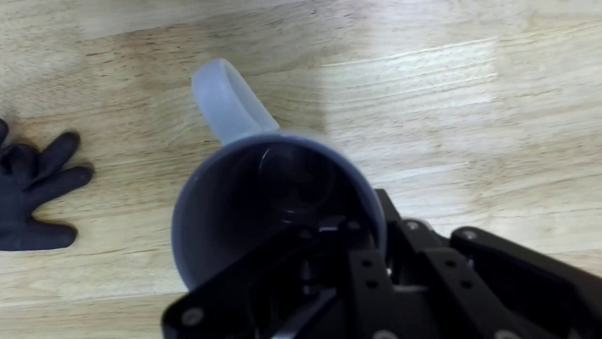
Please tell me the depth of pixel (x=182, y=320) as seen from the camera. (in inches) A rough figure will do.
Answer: Close to 3 in.
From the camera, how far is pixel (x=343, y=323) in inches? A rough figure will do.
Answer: Its depth is about 3 in.
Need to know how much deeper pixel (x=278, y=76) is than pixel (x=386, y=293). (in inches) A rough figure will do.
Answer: Roughly 8 in farther from the camera.
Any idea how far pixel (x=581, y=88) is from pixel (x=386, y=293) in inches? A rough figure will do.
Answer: Looks like 12 in.
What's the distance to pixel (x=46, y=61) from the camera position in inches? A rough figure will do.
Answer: It's roughly 12 in from the lens.
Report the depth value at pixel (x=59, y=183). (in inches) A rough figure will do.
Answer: 13 in or so.
